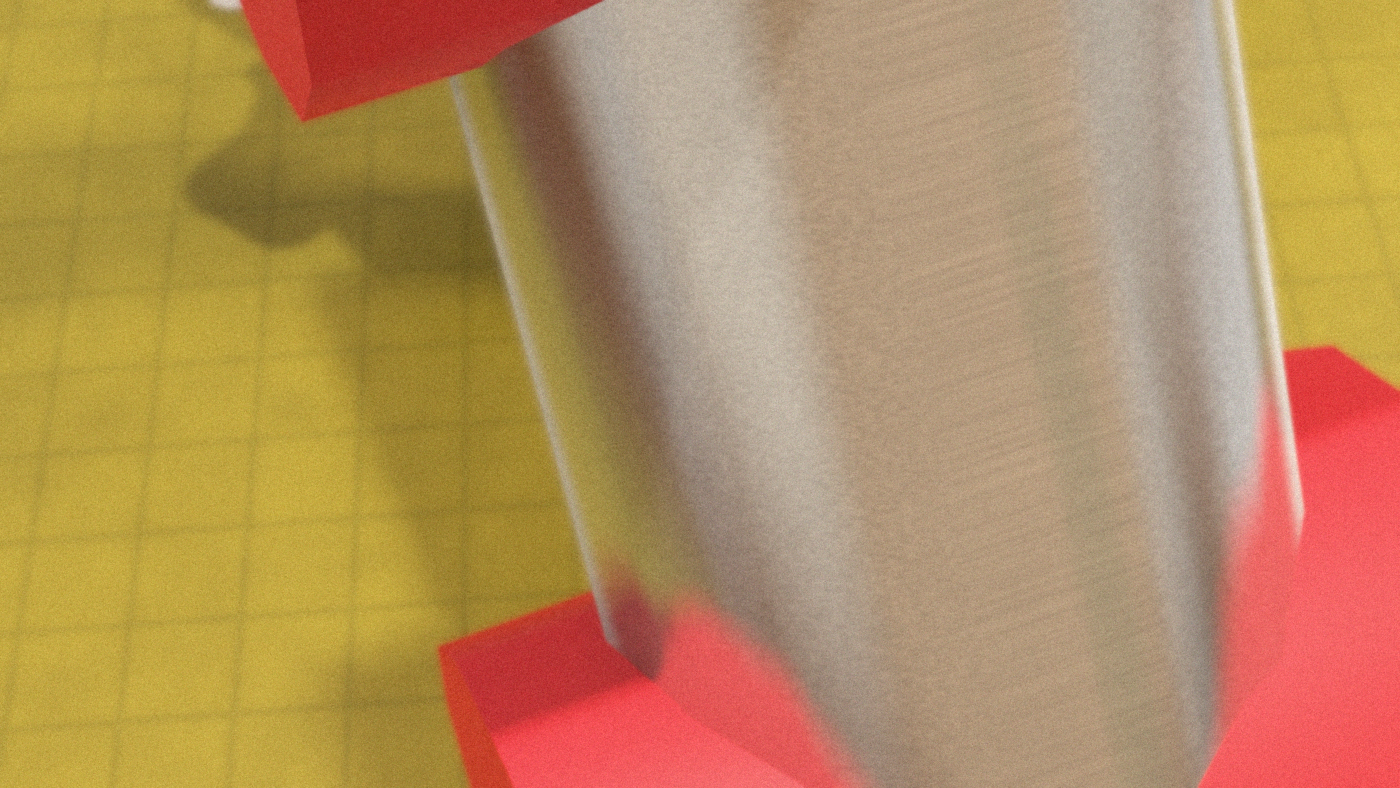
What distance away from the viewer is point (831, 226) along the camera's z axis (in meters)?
0.226

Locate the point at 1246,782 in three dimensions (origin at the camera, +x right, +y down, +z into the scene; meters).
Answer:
(0.058, 0.042, 0.258)

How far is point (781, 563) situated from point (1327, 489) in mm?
73

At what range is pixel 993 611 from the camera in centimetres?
24.2

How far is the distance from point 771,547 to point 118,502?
349 mm

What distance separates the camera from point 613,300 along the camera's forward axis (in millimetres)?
239

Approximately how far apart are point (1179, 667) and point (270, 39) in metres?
0.113

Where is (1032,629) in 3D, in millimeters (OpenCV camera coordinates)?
(34, 24, 244)

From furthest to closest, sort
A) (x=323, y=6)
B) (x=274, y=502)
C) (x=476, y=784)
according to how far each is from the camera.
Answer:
(x=274, y=502) → (x=476, y=784) → (x=323, y=6)

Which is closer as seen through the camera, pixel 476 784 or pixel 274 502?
pixel 476 784

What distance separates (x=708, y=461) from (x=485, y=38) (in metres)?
0.049

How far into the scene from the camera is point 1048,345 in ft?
0.765

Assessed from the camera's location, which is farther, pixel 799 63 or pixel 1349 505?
pixel 1349 505

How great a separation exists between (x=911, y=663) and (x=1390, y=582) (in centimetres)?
6.0

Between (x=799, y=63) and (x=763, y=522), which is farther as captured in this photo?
(x=763, y=522)

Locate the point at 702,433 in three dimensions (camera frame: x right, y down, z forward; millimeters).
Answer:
(0, 4, 241)

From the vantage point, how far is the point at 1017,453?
0.236 metres

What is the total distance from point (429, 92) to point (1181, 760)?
422 millimetres

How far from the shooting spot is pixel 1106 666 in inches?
9.76

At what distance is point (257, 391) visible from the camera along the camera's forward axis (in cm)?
58.0

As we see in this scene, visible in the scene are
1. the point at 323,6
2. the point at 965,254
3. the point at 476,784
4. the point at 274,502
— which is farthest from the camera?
the point at 274,502

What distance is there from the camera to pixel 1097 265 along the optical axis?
0.232 meters

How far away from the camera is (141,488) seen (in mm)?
564
